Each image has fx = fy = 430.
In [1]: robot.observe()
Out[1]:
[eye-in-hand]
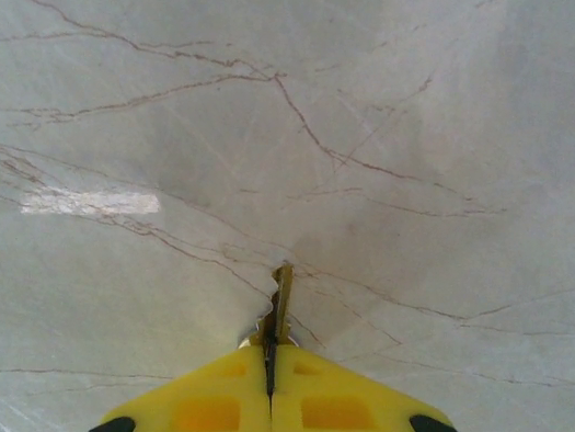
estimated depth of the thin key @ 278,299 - 3.5 inches
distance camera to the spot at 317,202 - 3.1 inches
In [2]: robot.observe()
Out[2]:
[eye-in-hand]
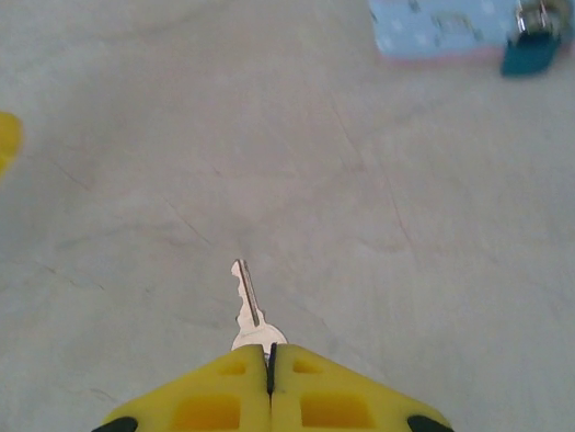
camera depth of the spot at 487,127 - 9.9 inches
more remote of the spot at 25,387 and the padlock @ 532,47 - the spot at 25,387
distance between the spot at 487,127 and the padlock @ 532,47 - 1.8 inches
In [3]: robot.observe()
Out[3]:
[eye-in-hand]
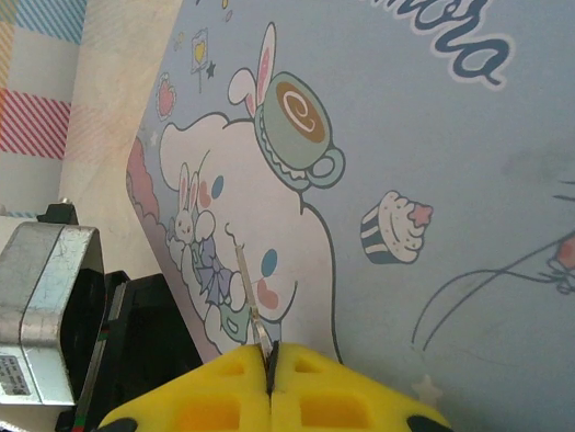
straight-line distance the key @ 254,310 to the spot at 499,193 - 2.6 inches
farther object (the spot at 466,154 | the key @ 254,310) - the key @ 254,310
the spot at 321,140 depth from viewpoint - 4.0 inches
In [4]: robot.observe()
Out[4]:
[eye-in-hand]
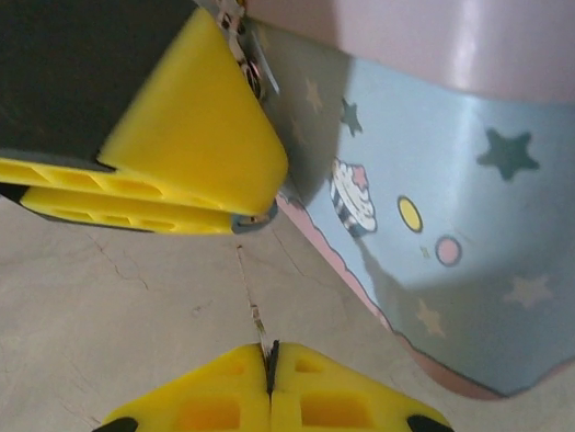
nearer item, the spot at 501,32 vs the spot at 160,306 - the spot at 501,32
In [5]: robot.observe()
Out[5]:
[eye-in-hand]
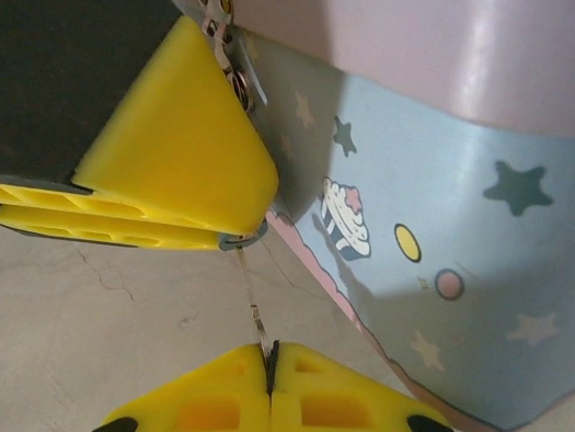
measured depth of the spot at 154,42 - 2.9 inches
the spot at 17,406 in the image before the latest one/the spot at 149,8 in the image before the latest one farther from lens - the spot at 17,406 in the image before the latest one
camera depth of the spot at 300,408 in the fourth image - 2.8 inches
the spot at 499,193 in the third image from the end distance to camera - 2.8 inches
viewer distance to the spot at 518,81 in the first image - 2.7 inches
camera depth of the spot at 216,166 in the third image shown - 5.3 inches
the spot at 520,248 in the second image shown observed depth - 9.0 inches
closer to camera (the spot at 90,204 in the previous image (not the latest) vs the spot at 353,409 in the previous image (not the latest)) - the spot at 353,409 in the previous image (not the latest)
